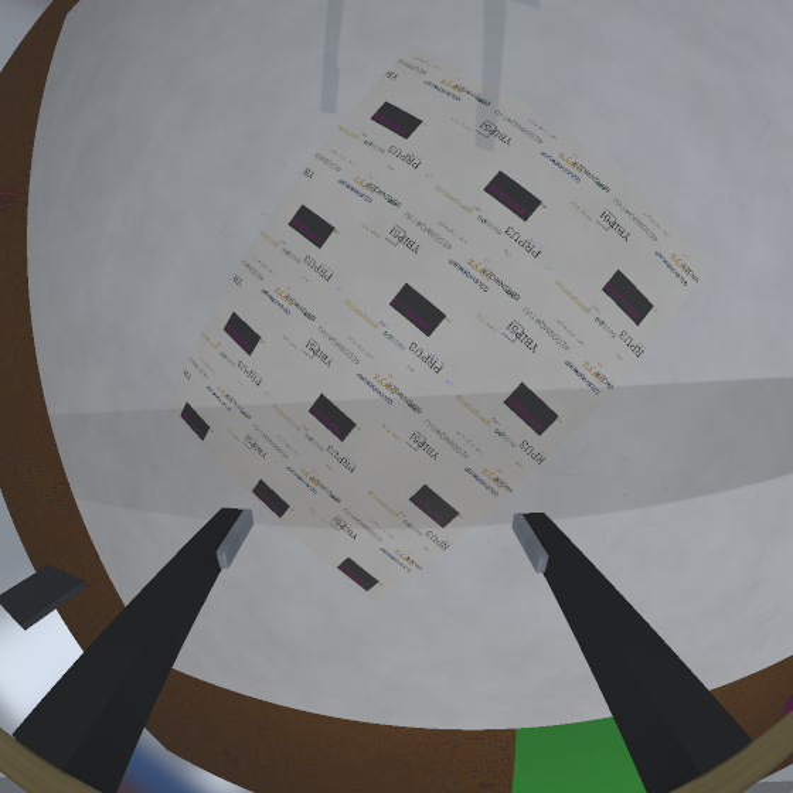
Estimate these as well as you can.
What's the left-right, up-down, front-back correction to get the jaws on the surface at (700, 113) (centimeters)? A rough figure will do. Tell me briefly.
About 18 centimetres right, 18 centimetres up and 7 centimetres forward.
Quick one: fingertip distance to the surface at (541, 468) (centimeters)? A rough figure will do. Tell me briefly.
Around 13 centimetres, I'd say.
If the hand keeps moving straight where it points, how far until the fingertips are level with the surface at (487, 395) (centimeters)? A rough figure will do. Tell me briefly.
About 10 centimetres, forward only.
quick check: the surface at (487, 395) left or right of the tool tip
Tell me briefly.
Right for the surface at (487, 395).
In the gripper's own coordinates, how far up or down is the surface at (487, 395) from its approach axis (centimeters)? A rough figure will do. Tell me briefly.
About 1 centimetre up.
